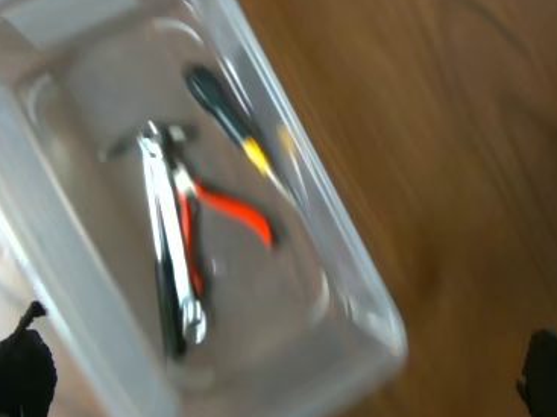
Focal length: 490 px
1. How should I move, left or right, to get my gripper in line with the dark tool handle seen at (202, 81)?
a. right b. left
b
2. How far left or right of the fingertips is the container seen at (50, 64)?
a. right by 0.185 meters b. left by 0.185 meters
b
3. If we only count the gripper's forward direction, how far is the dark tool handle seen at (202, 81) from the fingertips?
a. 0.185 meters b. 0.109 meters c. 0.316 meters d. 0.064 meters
c
